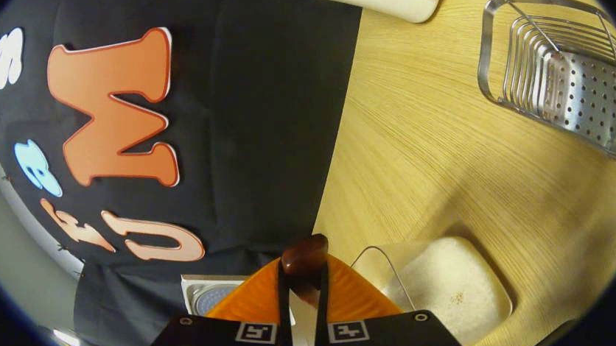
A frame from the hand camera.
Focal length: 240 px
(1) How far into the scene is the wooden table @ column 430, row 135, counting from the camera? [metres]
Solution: 0.277 metres
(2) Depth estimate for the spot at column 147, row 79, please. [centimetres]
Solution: 32.2 centimetres
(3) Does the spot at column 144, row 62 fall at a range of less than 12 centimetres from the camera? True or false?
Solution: false
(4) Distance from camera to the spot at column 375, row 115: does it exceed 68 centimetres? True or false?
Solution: false
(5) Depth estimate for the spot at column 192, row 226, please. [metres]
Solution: 0.573 metres
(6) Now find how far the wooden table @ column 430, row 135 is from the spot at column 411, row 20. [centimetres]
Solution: 18.5 centimetres
